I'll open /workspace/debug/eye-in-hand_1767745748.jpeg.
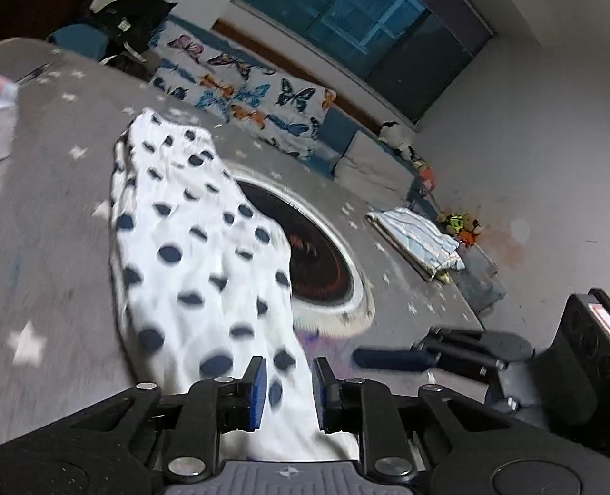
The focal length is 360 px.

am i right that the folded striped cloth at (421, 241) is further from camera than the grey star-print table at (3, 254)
yep
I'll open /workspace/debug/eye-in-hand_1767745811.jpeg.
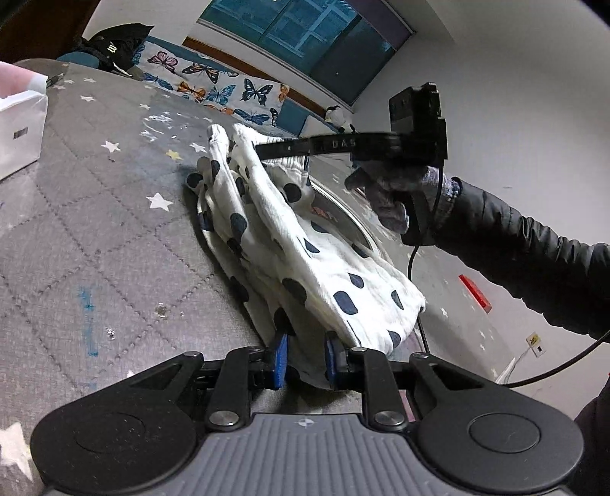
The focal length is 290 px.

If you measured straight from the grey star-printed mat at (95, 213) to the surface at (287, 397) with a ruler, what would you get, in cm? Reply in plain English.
A straight line from the grey star-printed mat at (95, 213) to the surface at (287, 397) would be 16.7 cm long.
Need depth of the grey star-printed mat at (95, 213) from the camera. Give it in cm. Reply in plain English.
The range from the camera to the grey star-printed mat at (95, 213) is 14.6 cm.
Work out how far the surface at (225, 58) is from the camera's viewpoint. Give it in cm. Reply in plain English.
From where the picture was taken, the surface at (225, 58) is about 166.0 cm away.
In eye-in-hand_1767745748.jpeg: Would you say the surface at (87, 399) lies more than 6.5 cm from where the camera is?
yep
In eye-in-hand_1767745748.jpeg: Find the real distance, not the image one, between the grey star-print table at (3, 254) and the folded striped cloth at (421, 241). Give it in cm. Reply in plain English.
In the real scene, the grey star-print table at (3, 254) and the folded striped cloth at (421, 241) are separated by 75.7 cm, point to point.
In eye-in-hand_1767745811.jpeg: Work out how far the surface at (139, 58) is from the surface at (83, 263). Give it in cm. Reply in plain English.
The estimated distance from the surface at (83, 263) to the surface at (139, 58) is 183.8 cm.
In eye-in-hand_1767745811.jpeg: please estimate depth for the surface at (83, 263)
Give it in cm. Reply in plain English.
The camera sees the surface at (83, 263) at a depth of 11.9 cm.
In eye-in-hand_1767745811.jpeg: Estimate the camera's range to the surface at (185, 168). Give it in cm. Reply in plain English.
Looking through the camera, the surface at (185, 168) is about 26.3 cm away.
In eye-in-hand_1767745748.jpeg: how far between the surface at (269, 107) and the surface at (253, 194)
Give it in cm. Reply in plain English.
The estimated distance from the surface at (253, 194) to the surface at (269, 107) is 159.4 cm.
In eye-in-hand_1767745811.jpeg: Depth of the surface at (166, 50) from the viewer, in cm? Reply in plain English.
The depth of the surface at (166, 50) is 121.2 cm.
